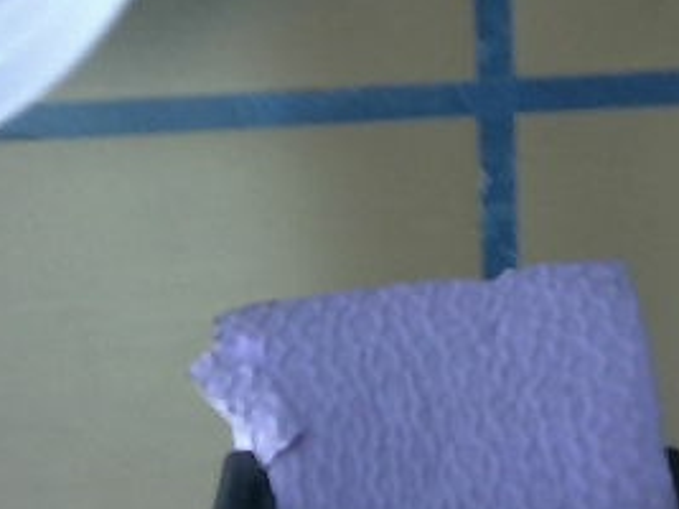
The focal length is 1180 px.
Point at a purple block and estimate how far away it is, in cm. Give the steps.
Location: (459, 436)
Endpoints: (274, 487), (657, 418)
Apparent size = √((657 − 274)² + (487 − 418)²) = 389 px
Actual size ≈ 4.6 cm
Distance = focal length × actual size / apparent size = 1180 × 4.6 / 389 = 14.0 cm
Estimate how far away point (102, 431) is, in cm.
33.6
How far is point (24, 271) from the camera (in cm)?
32.2
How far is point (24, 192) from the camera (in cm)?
31.5
